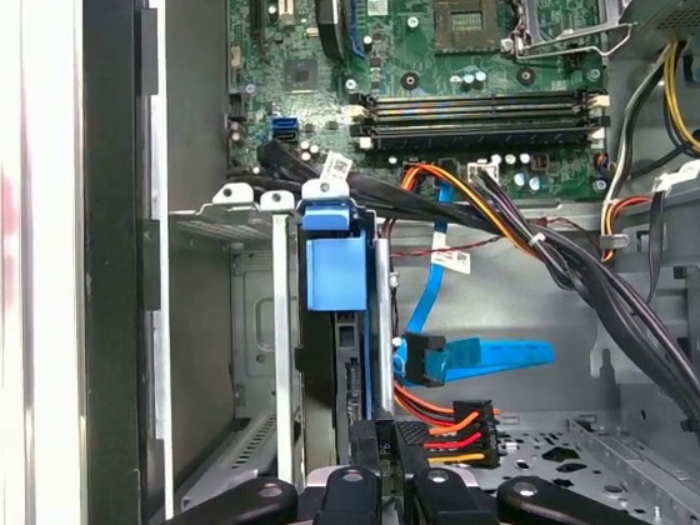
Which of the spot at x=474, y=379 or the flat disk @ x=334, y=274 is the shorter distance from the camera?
the flat disk @ x=334, y=274

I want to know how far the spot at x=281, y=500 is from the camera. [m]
0.106 m

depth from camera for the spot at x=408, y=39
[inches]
12.6 in

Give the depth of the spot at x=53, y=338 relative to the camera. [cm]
35.0 cm

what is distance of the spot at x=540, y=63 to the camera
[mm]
315 mm

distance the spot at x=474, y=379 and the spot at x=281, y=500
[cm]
24.6 cm

